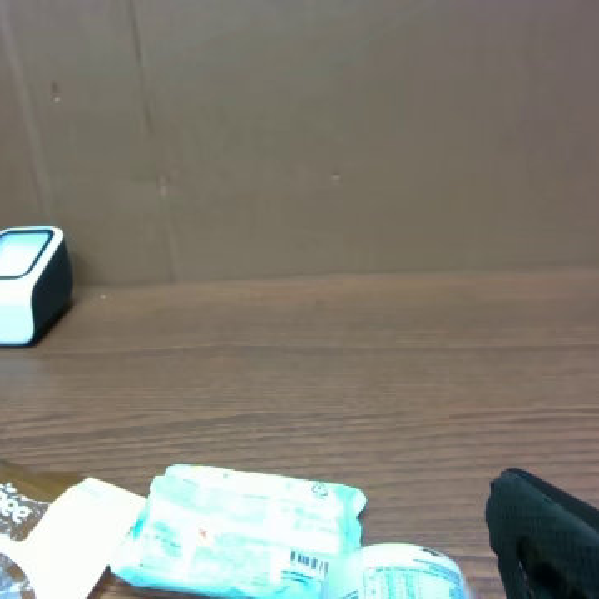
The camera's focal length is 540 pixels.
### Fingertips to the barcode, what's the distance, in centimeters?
19.8 cm

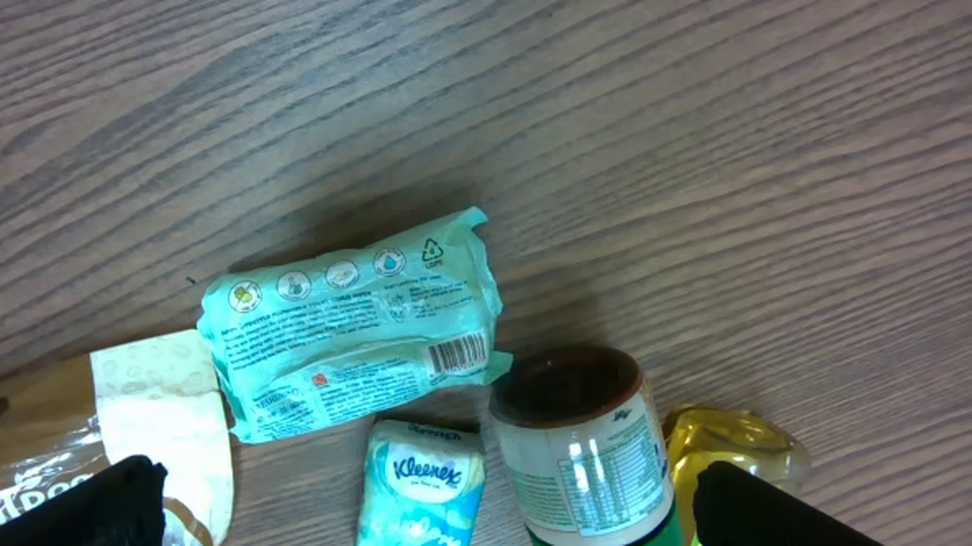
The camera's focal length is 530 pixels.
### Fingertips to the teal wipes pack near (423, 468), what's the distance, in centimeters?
14.3 cm

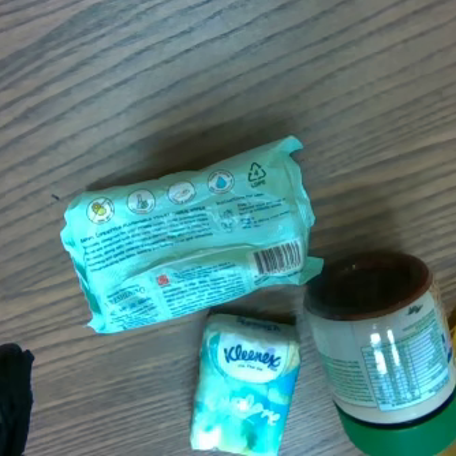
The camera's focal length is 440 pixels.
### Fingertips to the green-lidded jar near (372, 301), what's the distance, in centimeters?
12.0 cm

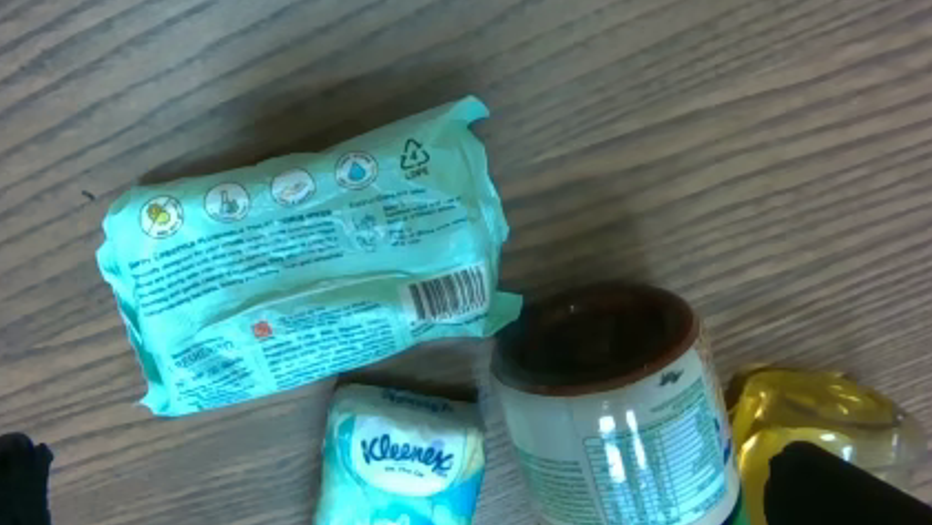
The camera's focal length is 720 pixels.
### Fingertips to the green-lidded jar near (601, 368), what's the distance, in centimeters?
11.8 cm

